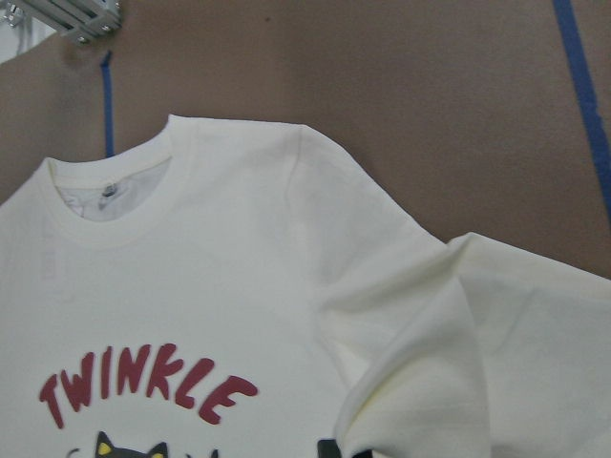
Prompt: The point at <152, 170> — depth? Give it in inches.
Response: I'd estimate 16.2 inches.

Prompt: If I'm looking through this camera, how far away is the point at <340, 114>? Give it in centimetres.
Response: It's about 34.6 centimetres away.

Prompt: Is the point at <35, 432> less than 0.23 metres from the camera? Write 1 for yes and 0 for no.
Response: 0

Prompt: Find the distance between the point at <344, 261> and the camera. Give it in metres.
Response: The camera is 0.328 metres from the point at <344, 261>.

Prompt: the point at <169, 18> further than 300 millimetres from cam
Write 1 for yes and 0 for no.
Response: 1

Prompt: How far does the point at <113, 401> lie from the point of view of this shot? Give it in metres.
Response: Depth: 0.390 metres.

